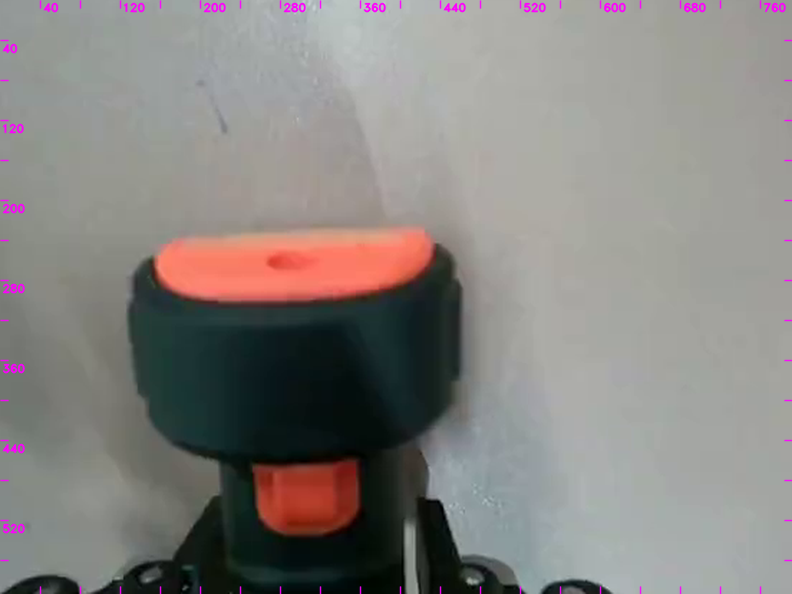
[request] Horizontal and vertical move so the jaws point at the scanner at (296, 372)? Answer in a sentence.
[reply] The sideways and vertical offset from the gripper's axis to the scanner at (296, 372) is 0.0 in left and 2.2 in up.
